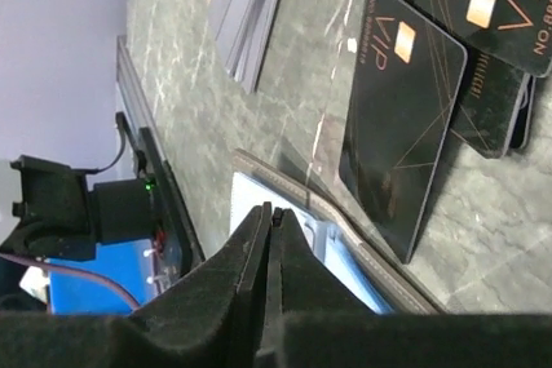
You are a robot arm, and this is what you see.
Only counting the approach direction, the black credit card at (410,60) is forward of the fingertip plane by 2 in.
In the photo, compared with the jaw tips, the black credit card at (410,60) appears higher.
